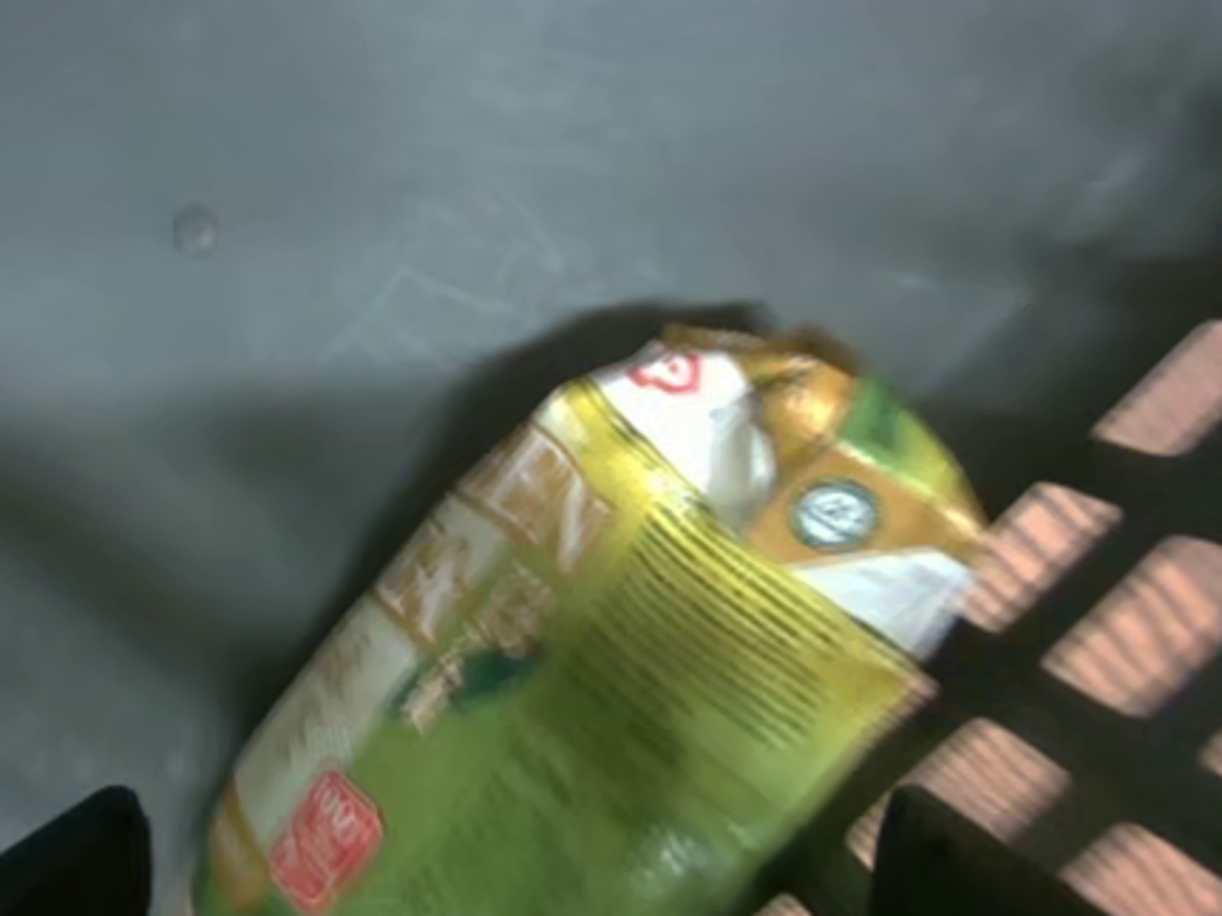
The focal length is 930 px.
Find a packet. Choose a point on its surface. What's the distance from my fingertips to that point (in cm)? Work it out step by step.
Where the fingertips would meet: pixel (485, 840), depth ≈ 9.5 cm
Packet: pixel (576, 718), depth ≈ 11.7 cm
Forward = object depth − fingertip depth = 11.7 − 9.5 = 2.2 cm
Right of the fingertips ≈ 1.1 cm
Down from the fingertips ≈ -0.8 cm
Total distance = √(forward² + right² + down²) = √(2.2² + 1.1² + (-0.8)²) = 2.6 cm
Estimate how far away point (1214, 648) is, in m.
0.111
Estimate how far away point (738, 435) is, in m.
0.119
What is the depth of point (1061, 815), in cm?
11.1
